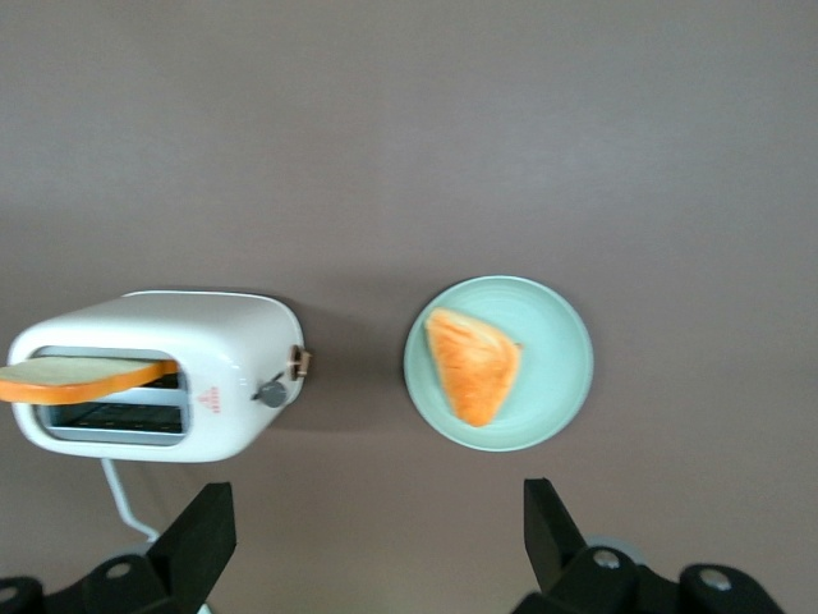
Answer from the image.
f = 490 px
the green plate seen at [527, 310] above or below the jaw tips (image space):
above
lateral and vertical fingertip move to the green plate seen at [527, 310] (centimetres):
right by 12.9 / up by 0.3
